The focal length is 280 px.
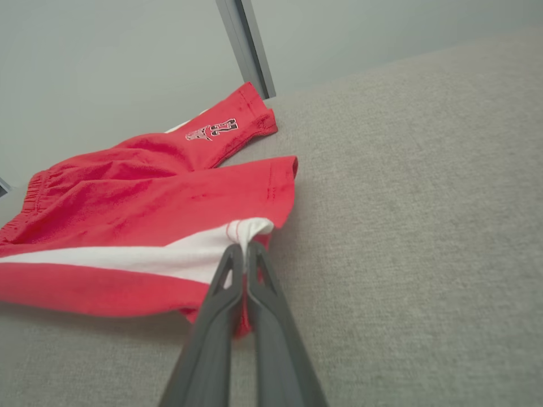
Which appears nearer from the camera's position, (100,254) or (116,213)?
(100,254)

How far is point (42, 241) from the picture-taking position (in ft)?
0.73

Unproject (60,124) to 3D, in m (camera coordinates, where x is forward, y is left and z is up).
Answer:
(0.783, 0.636, 0.243)

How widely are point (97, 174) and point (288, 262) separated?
23.6cm

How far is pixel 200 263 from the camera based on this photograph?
125 mm

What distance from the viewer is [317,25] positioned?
0.62 meters

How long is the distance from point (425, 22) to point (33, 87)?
0.97 m

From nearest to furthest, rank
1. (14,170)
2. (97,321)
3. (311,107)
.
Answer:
(97,321)
(311,107)
(14,170)

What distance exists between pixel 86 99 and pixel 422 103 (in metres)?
0.82

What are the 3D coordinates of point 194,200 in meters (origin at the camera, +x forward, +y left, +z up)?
(0.203, 0.058, 0.002)

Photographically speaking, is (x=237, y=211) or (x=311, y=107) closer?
(x=237, y=211)

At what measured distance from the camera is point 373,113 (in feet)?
0.86

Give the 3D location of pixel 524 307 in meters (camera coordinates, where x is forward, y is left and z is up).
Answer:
(0.118, -0.103, -0.043)

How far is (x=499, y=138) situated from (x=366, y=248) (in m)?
0.12

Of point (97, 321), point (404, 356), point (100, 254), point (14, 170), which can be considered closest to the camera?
point (404, 356)

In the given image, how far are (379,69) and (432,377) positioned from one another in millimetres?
338

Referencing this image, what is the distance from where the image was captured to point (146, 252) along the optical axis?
134 millimetres

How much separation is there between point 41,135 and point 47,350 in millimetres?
921

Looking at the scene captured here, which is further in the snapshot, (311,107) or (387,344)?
(311,107)

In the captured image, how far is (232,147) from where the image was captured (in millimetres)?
277

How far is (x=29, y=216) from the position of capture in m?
0.25

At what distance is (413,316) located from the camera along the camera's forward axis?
0.413 ft

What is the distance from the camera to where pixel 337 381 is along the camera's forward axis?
114 mm
